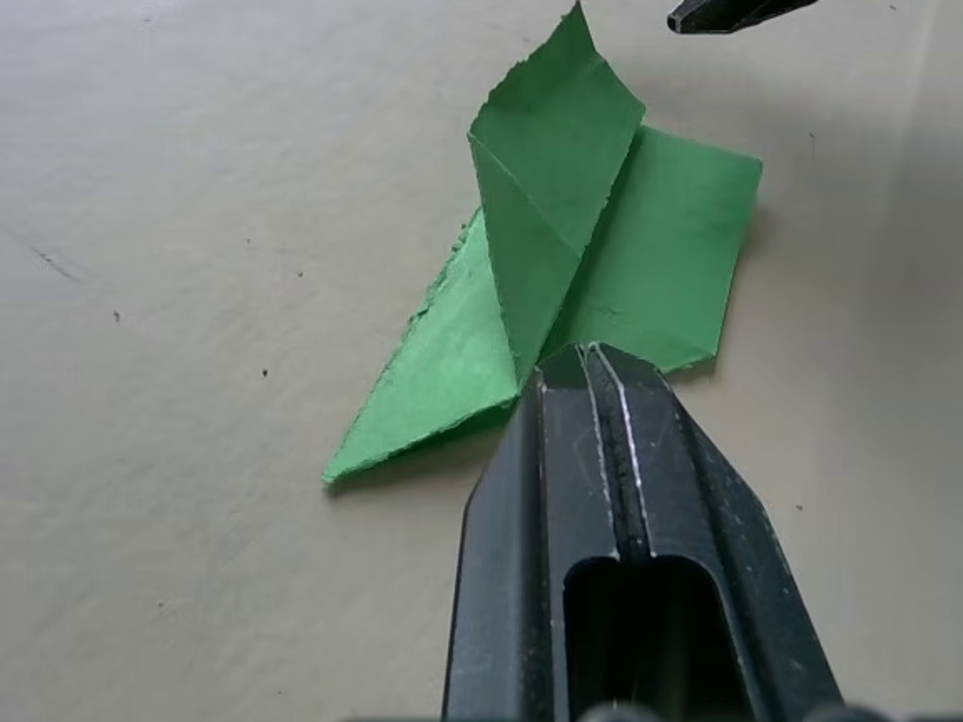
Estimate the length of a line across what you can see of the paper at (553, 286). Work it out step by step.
Actual size ~ 6.8 cm
Endpoints: (457, 245), (712, 354)
Size in pixels = sqrt((712 - 457)**2 + (354 - 245)**2) = 277 px
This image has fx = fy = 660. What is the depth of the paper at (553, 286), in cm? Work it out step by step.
Depth = focal length * actual size / size in pixels = 660 * 6.8 / 277 = 16.2 cm
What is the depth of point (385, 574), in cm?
12.2
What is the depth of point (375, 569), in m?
0.122
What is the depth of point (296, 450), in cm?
13.1
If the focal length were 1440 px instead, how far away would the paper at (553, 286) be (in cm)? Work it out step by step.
Depth = focal length * actual size / size in pixels = 1440 * 6.8 / 277 = 35.4 cm
